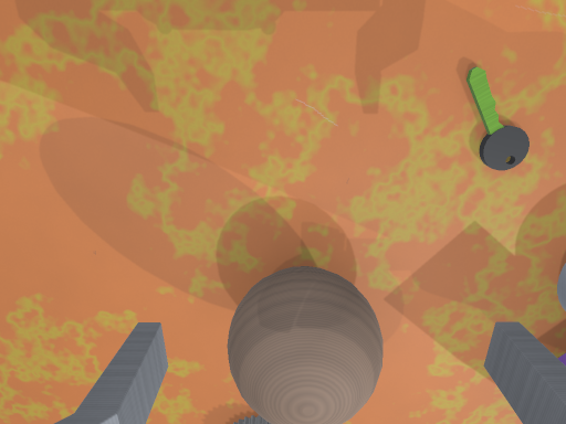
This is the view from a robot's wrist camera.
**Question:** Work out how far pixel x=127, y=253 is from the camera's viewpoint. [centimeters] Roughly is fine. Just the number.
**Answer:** 18

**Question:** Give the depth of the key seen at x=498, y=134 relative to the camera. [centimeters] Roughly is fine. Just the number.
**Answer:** 15

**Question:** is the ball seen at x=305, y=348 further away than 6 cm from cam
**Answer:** yes

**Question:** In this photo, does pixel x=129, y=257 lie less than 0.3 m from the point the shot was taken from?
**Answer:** yes

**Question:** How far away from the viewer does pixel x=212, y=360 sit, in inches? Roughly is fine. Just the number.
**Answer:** 8

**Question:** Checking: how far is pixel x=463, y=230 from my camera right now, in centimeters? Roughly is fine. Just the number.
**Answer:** 17

